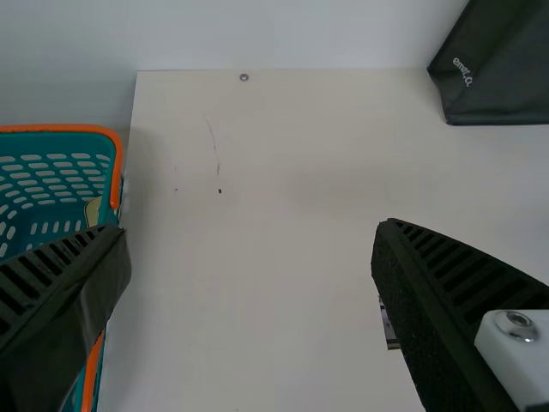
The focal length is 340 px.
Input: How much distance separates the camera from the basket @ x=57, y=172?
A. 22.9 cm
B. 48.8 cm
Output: B. 48.8 cm
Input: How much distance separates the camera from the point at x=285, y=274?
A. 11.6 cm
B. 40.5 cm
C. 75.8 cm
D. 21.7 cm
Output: B. 40.5 cm
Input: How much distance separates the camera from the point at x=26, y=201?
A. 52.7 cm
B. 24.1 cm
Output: A. 52.7 cm
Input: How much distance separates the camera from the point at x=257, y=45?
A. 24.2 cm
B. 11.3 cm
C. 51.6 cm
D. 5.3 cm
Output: C. 51.6 cm
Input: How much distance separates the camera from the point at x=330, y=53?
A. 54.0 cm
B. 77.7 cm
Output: A. 54.0 cm
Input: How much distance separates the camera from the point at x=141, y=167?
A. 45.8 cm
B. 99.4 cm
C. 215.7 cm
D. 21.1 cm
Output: A. 45.8 cm
